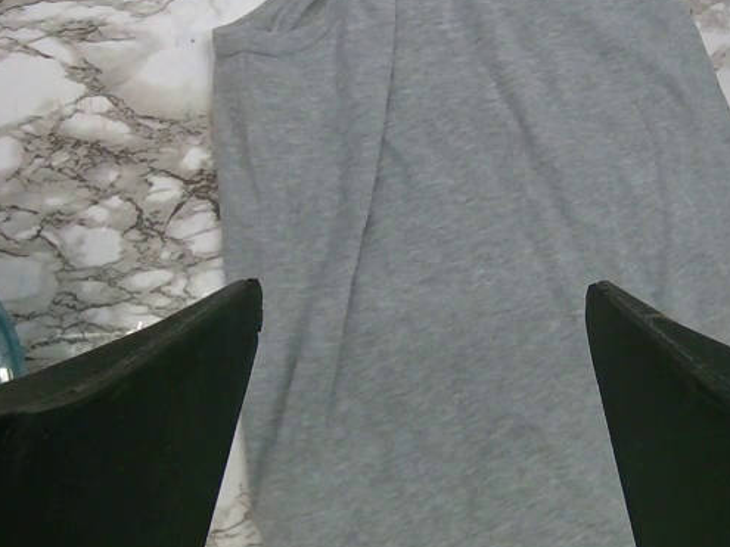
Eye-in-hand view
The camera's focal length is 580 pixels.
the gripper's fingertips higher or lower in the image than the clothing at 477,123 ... Lower.
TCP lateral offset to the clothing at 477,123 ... 3 cm to the right.
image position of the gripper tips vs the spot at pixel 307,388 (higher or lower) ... Higher.
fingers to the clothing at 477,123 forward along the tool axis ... 21 cm.
